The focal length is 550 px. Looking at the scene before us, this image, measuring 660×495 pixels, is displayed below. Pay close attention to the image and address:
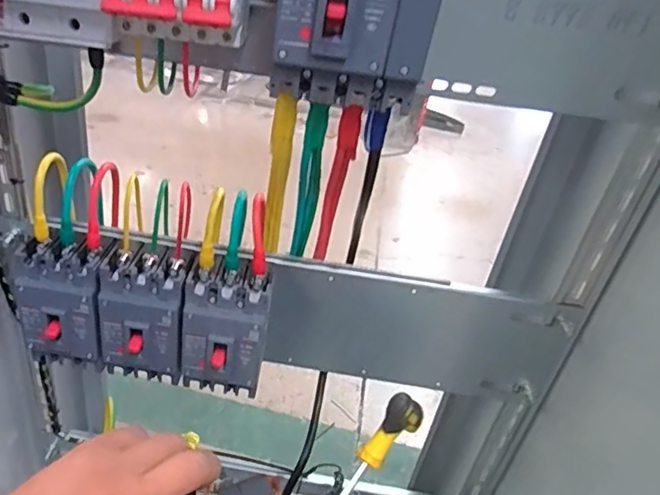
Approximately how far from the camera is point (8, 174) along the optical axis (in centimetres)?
48.6

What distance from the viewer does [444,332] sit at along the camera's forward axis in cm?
56.7

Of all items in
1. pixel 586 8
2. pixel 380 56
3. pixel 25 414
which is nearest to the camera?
pixel 380 56

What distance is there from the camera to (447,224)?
2.329 m

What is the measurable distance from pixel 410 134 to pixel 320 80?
2561 mm

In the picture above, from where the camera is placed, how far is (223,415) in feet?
4.216

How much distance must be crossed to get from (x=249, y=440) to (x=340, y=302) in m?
0.850

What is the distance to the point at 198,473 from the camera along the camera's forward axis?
12.47 inches

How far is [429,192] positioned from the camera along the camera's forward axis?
2.550 meters

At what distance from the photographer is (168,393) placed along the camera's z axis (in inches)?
49.97

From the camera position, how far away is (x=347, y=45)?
1.190ft

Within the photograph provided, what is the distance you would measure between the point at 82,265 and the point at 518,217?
487mm

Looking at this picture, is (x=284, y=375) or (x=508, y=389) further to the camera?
(x=284, y=375)

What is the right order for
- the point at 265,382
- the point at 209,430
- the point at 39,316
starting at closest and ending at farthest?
the point at 39,316
the point at 209,430
the point at 265,382

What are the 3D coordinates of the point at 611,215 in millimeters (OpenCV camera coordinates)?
(225, -25, 488)

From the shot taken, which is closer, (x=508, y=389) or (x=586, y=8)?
(x=586, y=8)

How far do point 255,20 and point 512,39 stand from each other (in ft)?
0.615

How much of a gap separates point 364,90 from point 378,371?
0.314 m

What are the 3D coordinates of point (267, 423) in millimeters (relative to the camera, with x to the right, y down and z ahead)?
(-154, 429, 1314)

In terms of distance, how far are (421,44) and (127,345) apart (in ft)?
1.143

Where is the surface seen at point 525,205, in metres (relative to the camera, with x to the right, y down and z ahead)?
(0.221, -0.047, 0.679)

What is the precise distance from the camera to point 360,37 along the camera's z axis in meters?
0.365

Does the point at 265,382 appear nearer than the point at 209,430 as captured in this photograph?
No
